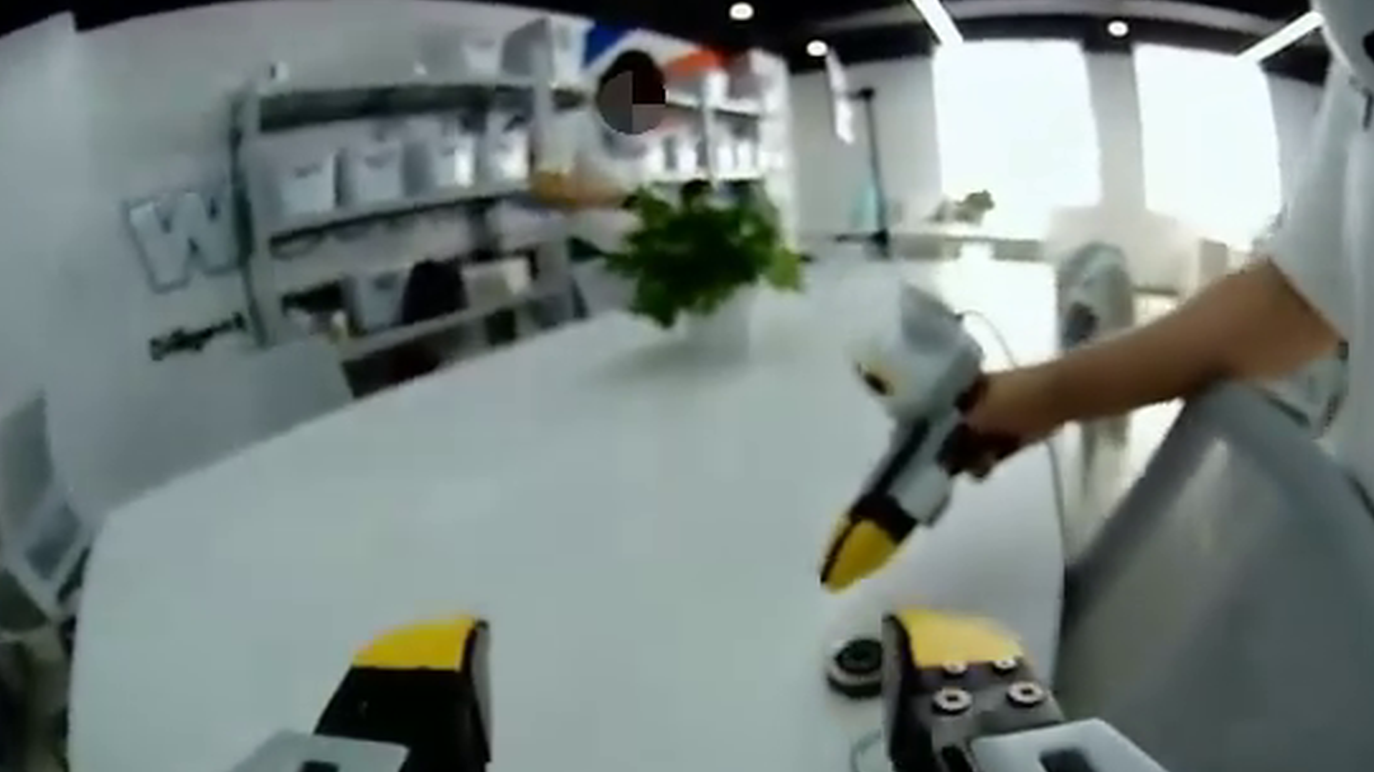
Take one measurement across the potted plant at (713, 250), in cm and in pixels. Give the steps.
Actual size ~ 24.9 cm
Endpoints: (680, 321), (739, 197)
Size in the image = sqrt((739 - 680)**2 + (321 - 197)**2) = 137 px
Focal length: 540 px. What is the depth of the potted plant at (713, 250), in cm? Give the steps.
Distance = focal length * actual size / size in the image = 540 * 24.9 / 137 = 98.1 cm
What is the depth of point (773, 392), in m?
0.784
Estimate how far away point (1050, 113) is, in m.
3.565
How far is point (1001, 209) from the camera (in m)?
4.075
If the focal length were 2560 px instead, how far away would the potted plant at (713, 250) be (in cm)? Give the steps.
Distance = focal length * actual size / size in the image = 2560 * 24.9 / 137 = 465.3 cm
